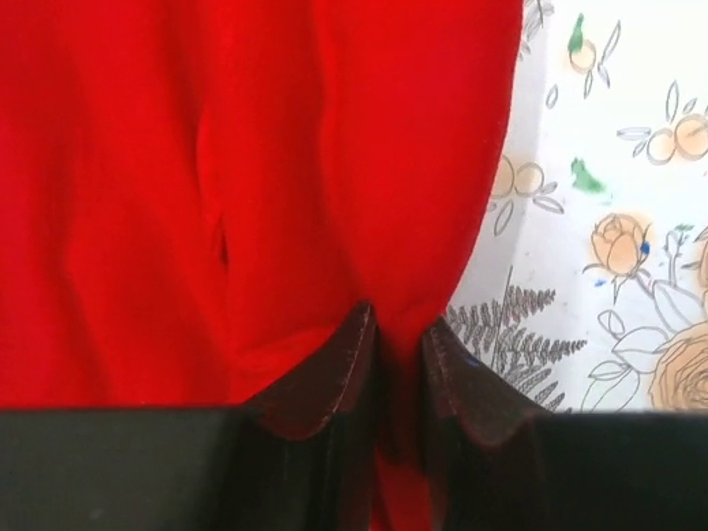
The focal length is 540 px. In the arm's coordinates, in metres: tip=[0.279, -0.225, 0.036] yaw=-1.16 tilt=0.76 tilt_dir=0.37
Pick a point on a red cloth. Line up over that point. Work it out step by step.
Red cloth: pixel (243, 118)
Where the gripper would land: (399, 316)
Error right in the picture: about -0.042 m
Error up in the picture: about 0.054 m
Picture right, in the arm's axes = (cos(yaw), sin(yaw)) = (cos(-1.16), sin(-1.16)) = (0.399, -0.917)
Picture up, in the arm's axes = (-sin(yaw), cos(yaw)) = (0.917, 0.399)
Move = error right * picture right + error up * picture up = -0.042 * (0.399, -0.917) + 0.054 * (0.917, 0.399) = (0.033, 0.060) m
Target = tip + move = (0.279, -0.225) + (0.033, 0.060) = (0.312, -0.165) m
Distance to move = sqrt(0.033^2 + 0.060^2) = 0.068 m
Lined up before the move (within 0.02 m)? 0.068 >= 0.02, so no
